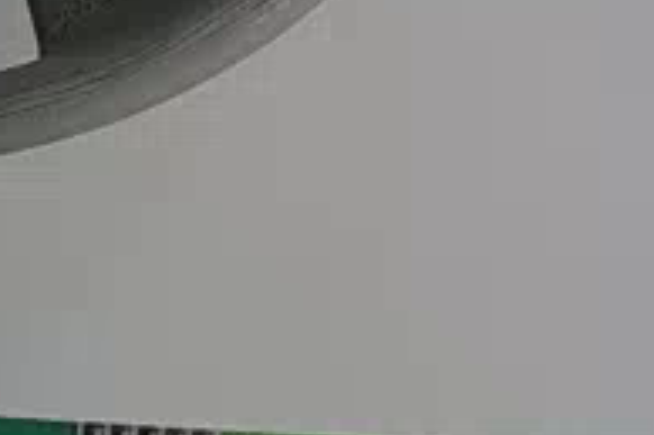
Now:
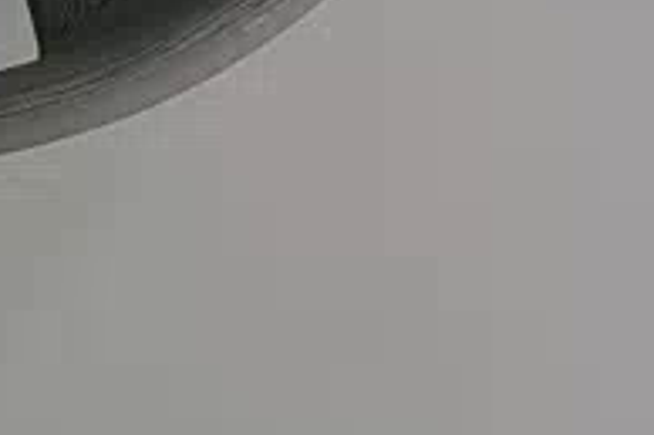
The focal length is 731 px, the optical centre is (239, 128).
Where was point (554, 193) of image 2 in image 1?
[617, 154]
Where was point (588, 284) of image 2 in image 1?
[653, 238]
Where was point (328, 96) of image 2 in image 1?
[402, 72]
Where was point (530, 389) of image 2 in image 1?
[601, 337]
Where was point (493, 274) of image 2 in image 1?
[562, 231]
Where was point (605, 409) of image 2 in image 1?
out of view
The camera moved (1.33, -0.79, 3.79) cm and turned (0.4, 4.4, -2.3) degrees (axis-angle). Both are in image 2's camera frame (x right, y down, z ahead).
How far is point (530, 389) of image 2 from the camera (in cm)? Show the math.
Same point in image 1: (601, 337)
Lens distortion: small
With the camera's turn undone = (601, 337) rotated by (-0.4, -4.4, 2.3) degrees = (526, 348)
Disparity in y = 348 - 389 = -41 px
Pixels from centre = 348 - 128 = 220 px
Depth = (focal length · move down - pixels from centre · move ahead) / disparity = (731 · (-0.79) - 220 · 3.79) / (-41) = (-577.49 - 833.8) / (-41) = -1411.29 / (-41) = 34.4 cm
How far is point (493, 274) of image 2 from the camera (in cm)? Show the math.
Same point in image 1: (562, 231)
Lens distortion: small
With the camera's turn undone = (562, 231) rotated by (-0.4, -4.4, 2.3) degrees = (493, 244)
Disparity in y = 244 - 274 = -30 px
Pixels from centre = 244 - 128 = 116 px
Depth = (focal length · move down - pixels from centre · move ahead) / disparity = (731 · (-0.79) - 116 · 3.79) / (-30) = (-577.49 - 439.64) / (-30) = -1017.13 / (-30) = 33.9 cm
